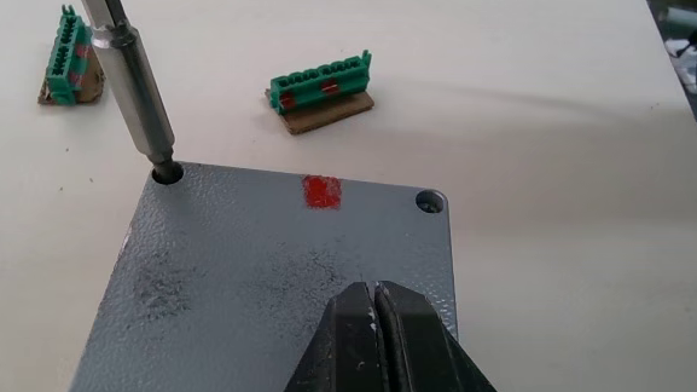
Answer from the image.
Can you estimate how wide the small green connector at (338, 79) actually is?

~1.2 centimeters

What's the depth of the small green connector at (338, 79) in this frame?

~18.5 centimeters

